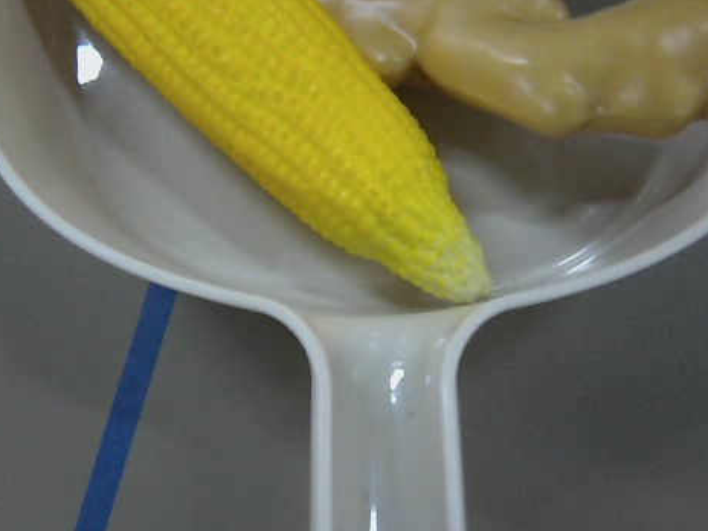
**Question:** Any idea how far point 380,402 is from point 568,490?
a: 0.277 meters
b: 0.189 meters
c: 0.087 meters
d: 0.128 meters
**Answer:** c

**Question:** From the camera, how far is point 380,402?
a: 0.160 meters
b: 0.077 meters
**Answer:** a

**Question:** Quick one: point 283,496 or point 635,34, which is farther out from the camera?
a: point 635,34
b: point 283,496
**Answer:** b

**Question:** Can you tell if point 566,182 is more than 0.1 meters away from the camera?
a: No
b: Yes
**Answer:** b

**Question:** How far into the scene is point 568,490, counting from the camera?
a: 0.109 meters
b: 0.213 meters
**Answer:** b

